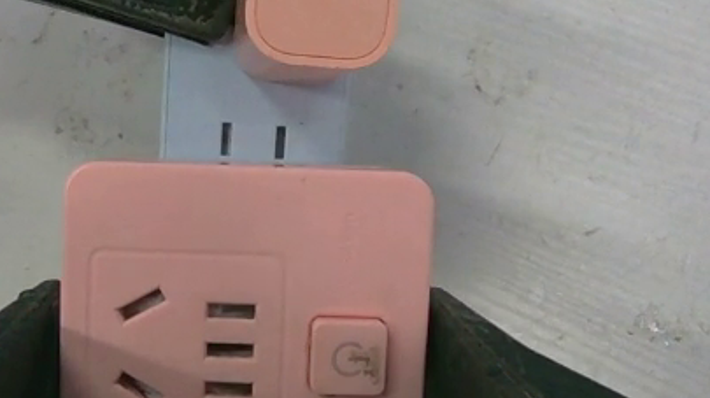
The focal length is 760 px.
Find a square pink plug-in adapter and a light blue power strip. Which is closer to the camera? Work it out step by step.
Square pink plug-in adapter: at (248, 284), depth ≈ 11.8 cm
Light blue power strip: at (237, 120), depth ≈ 17.8 cm
Comparison: 11.8 < 17.8
Closer to the camera: square pink plug-in adapter
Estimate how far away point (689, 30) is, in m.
0.219
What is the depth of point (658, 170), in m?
0.209
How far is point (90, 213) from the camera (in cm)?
11.9
